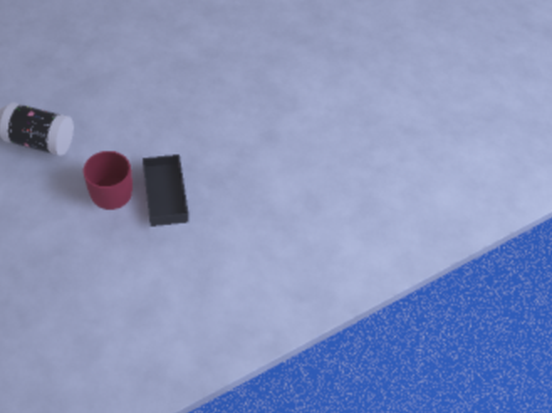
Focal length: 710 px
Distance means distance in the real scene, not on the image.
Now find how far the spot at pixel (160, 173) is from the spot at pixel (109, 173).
8 cm.

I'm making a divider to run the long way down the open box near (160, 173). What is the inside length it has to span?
12 cm.

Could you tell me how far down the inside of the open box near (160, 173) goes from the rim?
2 cm.

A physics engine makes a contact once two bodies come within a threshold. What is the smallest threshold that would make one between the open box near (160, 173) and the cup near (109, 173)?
2 cm.

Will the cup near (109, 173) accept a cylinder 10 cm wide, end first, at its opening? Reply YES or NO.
NO.

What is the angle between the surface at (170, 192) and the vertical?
90°.

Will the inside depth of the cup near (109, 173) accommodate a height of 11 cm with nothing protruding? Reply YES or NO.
NO.

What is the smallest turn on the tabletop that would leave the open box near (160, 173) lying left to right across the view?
79°.

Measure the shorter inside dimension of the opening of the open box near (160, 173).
6 cm.

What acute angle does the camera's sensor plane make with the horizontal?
35°.

